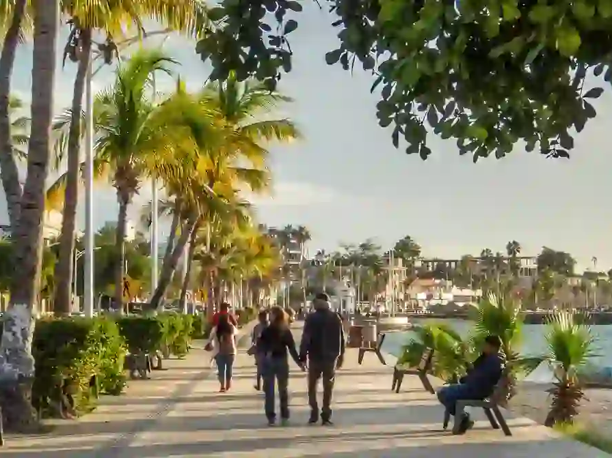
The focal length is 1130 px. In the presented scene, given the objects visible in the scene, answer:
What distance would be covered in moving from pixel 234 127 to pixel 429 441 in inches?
1003

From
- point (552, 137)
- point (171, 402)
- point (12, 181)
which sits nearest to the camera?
point (552, 137)

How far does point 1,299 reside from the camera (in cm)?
7658

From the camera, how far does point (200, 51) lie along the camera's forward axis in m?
5.92

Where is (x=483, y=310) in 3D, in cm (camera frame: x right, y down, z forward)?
(302, 139, 1937)

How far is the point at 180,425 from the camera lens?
585 inches

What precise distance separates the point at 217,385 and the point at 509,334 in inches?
229

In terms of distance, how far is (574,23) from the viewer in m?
4.22

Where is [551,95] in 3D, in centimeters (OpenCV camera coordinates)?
(107, -59, 499)

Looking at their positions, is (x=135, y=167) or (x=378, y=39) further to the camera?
(x=135, y=167)

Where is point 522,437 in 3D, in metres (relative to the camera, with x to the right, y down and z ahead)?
(2.59, 2.51, 13.72)

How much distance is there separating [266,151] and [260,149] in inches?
30.6

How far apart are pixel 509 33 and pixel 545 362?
1409 cm

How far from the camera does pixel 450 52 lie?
4.47 m

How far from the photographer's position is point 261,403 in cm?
1799

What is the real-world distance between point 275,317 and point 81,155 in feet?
44.0

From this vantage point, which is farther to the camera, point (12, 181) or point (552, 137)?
point (12, 181)

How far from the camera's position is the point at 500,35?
4765mm

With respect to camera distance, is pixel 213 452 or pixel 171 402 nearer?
pixel 213 452

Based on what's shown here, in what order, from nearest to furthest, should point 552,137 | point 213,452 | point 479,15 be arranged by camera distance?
point 479,15, point 552,137, point 213,452

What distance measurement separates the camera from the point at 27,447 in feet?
40.3

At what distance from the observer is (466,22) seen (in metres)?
4.37

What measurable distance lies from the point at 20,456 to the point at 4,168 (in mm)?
4705
